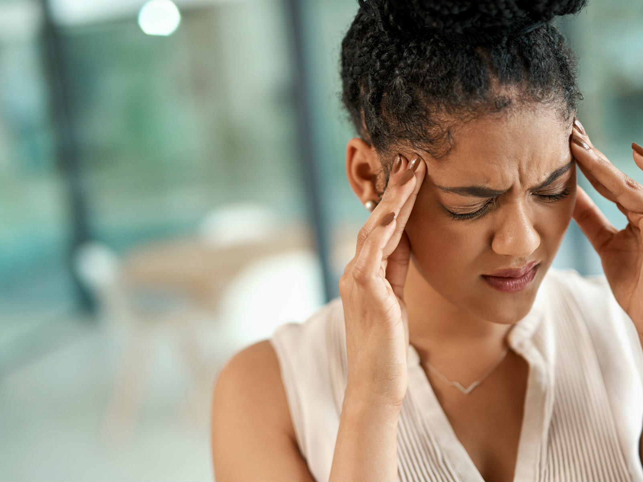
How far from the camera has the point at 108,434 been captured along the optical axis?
122 inches

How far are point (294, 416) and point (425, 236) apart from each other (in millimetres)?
371

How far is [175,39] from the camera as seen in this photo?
12.1 feet

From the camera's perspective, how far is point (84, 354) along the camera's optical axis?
3.93 m

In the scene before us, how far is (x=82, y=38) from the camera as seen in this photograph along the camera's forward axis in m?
3.97

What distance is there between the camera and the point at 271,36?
353 cm

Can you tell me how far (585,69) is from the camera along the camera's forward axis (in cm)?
361

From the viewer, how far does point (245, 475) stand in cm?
101

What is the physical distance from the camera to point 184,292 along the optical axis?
3274 mm

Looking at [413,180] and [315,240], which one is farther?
[315,240]

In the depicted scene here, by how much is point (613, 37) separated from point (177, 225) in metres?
2.66

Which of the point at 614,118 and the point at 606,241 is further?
the point at 614,118

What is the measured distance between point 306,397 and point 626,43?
3.29 metres

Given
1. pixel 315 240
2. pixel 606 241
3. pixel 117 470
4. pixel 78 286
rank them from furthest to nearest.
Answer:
pixel 78 286
pixel 315 240
pixel 117 470
pixel 606 241

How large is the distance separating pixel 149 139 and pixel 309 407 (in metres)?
3.23

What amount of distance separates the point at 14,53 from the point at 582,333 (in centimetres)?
385

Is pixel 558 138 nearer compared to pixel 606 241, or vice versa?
pixel 558 138

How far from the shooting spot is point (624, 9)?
3.51 metres

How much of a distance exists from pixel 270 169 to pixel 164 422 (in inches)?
59.7

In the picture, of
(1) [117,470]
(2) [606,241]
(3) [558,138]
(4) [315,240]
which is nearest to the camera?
(3) [558,138]

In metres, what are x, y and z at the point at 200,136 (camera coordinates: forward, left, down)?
(3.89, 0.71, -0.62)

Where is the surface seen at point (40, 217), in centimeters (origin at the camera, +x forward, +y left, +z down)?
(412, 175, -14)

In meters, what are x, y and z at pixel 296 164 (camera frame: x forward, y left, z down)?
(3.80, 0.14, -0.44)
